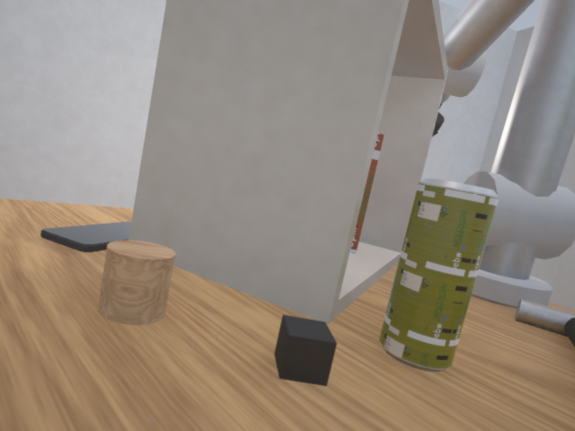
Question: If you stretched a string from the block at (305, 350) straight to the cylinder at (136, 282), how long would it be in inches? A rough figure will do.
Answer: roughly 5 inches

Question: If you stretched a string from the phone at (88, 235) straight to the can at (437, 273), how long would it be in inches? A rough figure will do.
Answer: roughly 14 inches

Question: If you stretched a string from the surface at (408, 299) straight to the surface at (241, 258), how long would it be in inches? A rough figure will do.
Answer: roughly 6 inches

Question: If you stretched a string from the surface at (259, 47) straight to the surface at (181, 412), how long would it be in inches? A rough figure will do.
Answer: roughly 12 inches

Question: If you stretched a string from the surface at (158, 262) straight to the surface at (97, 382), how long would it be in inches? A rough figure will do.
Answer: roughly 3 inches

Question: Is the cylinder at (136, 282) nearer than 6.8 inches to the camera or not? True or false?
Answer: false

Question: What distance is the block at (305, 350) from the camera at in inches? A rough figure will do.
Answer: roughly 9 inches

Question: Pick the nearer of the can at (437, 273) and the phone at (88, 235).
Answer: the can

